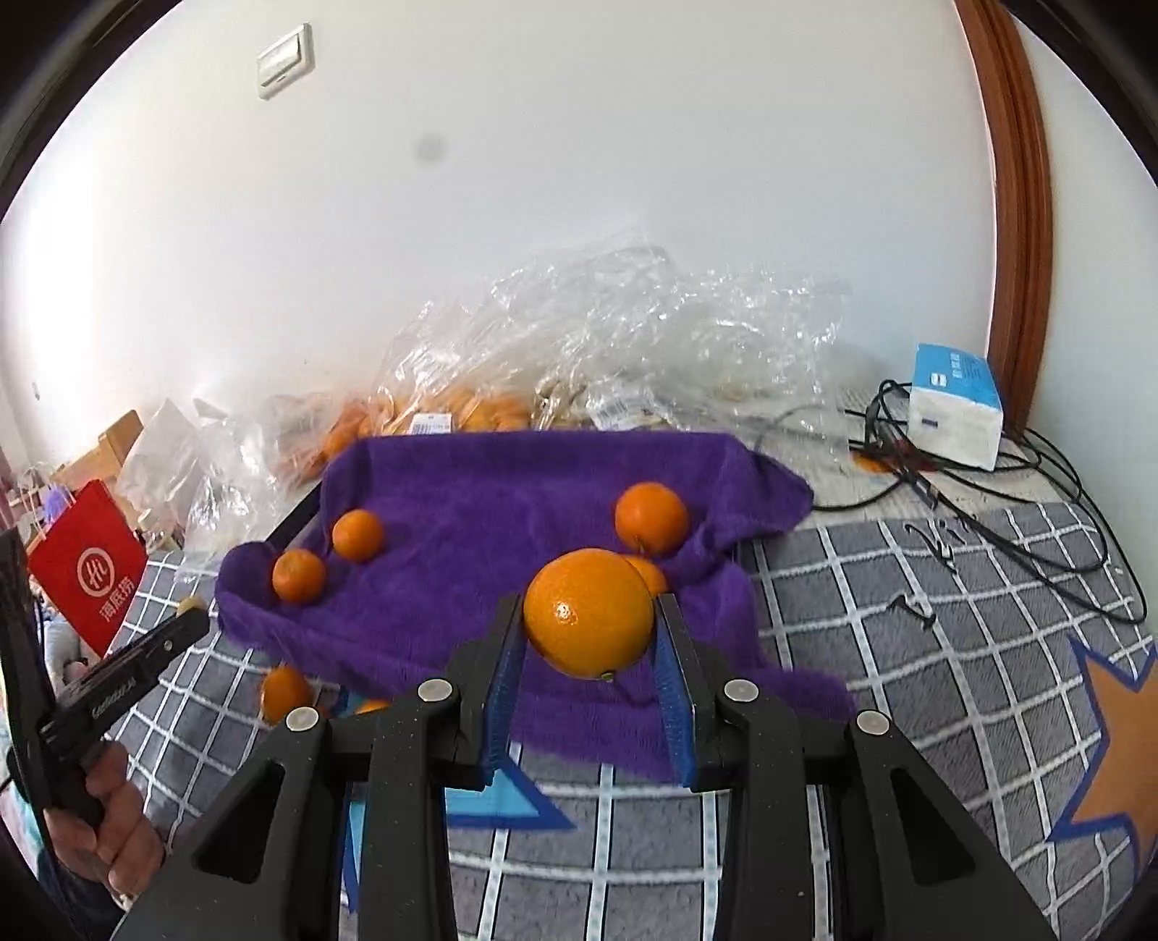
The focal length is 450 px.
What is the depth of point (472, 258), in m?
0.401
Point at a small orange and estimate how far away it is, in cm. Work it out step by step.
Position in the image: (653, 524)
Edges: (629, 546), (674, 492)
Size in the image = √((674 - 629)² + (546 - 492)²) = 70 px
True size ≈ 3.8 cm
Distance = focal length · true size / size in the image = 450 · 3.8 / 70 = 24.4 cm
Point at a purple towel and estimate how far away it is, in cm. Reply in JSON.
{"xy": [476, 511], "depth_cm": 31.7}
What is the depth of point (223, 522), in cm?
33.5
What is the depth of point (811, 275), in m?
0.362
